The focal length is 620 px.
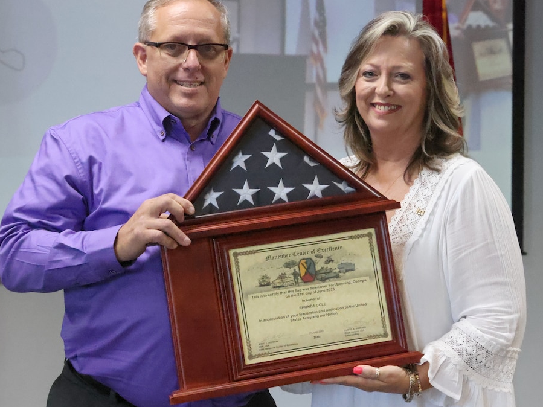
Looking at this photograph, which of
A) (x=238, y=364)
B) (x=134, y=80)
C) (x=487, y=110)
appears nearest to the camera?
(x=238, y=364)

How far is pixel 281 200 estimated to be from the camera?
126 cm

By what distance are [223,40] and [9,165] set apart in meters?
1.08

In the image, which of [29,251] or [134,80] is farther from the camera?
[134,80]

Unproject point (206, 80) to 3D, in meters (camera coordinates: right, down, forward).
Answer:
(-0.16, -0.30, 1.50)

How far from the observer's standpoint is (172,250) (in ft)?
3.99

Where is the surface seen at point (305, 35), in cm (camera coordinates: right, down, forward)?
(14, -68, 253)

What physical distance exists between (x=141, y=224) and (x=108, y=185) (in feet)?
0.83

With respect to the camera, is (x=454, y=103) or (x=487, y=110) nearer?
(x=454, y=103)

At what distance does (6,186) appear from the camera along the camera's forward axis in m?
2.21

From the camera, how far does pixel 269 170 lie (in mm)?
1259

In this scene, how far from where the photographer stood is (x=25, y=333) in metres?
2.26

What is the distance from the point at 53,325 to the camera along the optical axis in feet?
7.48

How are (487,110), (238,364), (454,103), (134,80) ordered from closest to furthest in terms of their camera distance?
(238,364) → (454,103) → (134,80) → (487,110)

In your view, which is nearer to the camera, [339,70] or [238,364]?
[238,364]

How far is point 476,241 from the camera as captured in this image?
52.0 inches

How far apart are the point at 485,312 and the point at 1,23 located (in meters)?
1.85

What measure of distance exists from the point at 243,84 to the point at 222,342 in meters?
1.44

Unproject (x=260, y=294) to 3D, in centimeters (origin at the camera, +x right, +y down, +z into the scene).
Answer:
(-2, 18, 124)

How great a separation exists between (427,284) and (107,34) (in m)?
1.52

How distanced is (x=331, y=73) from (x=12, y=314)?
5.01ft

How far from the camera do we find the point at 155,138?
152 cm

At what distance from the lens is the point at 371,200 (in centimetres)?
127
